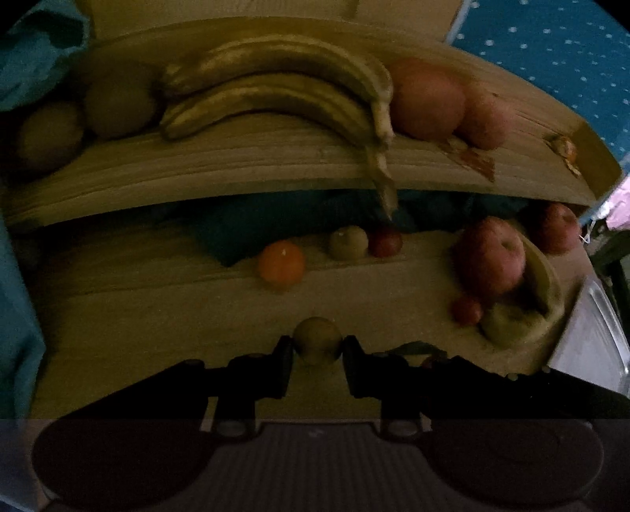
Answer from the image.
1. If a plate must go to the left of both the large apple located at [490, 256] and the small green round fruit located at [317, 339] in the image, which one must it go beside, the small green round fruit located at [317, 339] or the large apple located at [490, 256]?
the small green round fruit
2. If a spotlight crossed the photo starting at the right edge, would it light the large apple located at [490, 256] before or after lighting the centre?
before
